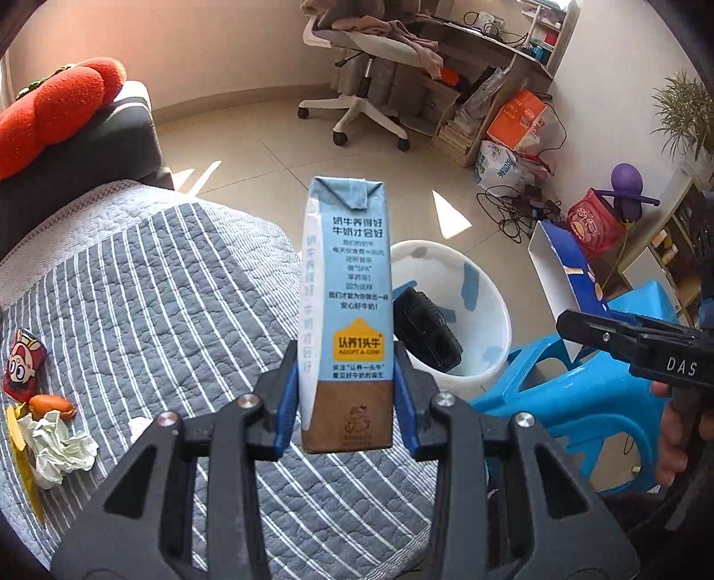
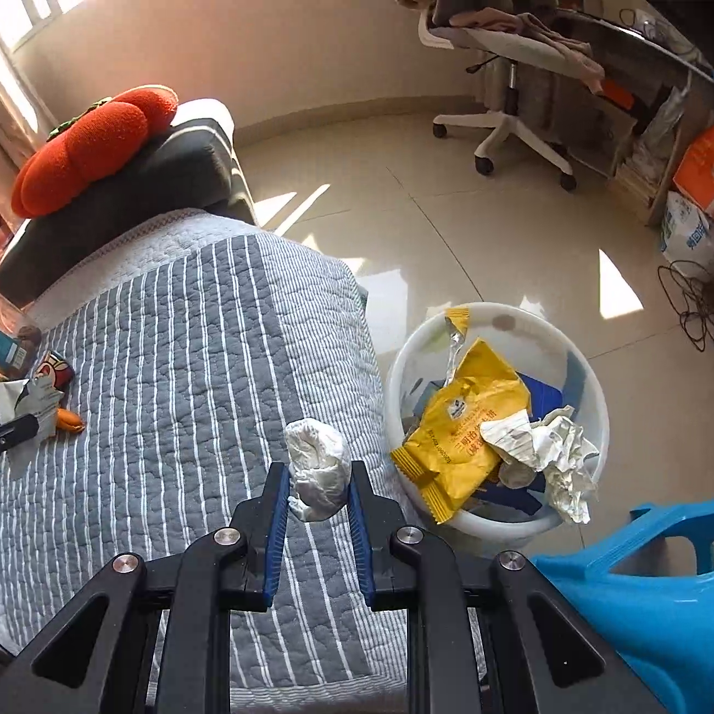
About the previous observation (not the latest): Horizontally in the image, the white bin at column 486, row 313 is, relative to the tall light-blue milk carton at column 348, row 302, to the right.
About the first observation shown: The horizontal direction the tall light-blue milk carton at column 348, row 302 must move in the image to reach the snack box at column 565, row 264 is right.
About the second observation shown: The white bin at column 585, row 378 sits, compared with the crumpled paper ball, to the right in the photo.
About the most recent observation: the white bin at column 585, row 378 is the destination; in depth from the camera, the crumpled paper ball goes farther
